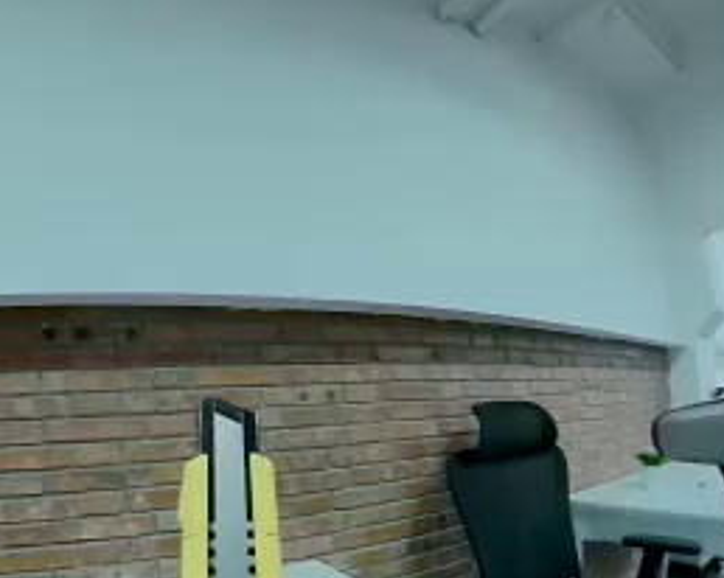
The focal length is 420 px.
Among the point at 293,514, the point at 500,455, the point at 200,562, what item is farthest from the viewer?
the point at 500,455

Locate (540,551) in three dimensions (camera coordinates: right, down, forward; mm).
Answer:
(575, 720, 1117)

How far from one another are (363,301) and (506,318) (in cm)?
56.2

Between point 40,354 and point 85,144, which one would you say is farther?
point 85,144

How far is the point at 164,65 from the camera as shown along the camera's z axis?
101.7cm

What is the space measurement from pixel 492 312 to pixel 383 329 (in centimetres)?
36.0

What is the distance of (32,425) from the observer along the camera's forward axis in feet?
2.238

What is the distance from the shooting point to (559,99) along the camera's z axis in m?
2.269

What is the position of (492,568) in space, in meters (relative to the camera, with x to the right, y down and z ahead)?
(0.399, 0.712, 1.008)

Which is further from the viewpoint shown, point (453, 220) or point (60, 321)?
point (453, 220)

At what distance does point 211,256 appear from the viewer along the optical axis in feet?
2.995

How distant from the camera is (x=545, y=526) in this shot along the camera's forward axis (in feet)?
3.860

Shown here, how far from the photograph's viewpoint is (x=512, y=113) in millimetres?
1881

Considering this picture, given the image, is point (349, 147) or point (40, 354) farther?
point (349, 147)

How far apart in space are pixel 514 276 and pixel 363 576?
1.079 m

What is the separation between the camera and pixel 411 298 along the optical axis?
3.955 ft

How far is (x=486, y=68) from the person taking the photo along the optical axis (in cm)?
190.0

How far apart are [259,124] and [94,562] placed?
1151 mm

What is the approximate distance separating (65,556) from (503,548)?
3.751 feet

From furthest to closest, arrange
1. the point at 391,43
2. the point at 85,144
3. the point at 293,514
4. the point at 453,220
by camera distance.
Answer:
the point at 391,43, the point at 453,220, the point at 293,514, the point at 85,144

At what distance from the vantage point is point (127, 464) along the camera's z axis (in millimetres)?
772

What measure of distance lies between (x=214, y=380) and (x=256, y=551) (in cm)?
93.3

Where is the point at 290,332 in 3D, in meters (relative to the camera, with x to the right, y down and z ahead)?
(-0.184, 0.110, 1.118)
